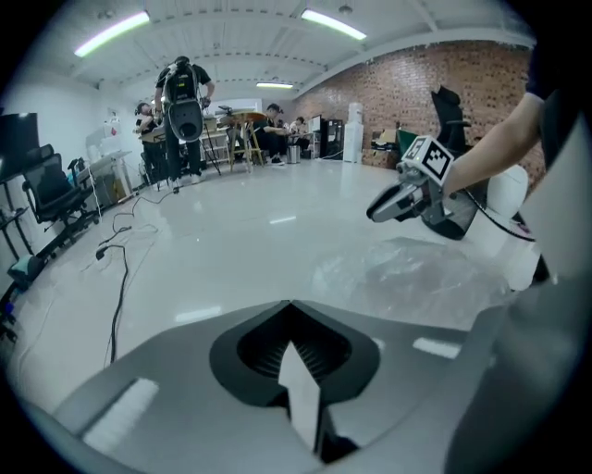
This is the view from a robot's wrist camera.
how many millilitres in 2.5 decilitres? 2.5 decilitres is 250 millilitres.
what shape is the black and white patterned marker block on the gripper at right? It's roughly a cube, with flat square faces.
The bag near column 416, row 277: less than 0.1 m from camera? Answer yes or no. No
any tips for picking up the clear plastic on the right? Pinch a raised fold gently and lift slowly, since it's thin, flexible and could slip or snag.
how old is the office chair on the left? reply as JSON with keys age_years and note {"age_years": null, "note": "can't tell the chair's age from a photo"}
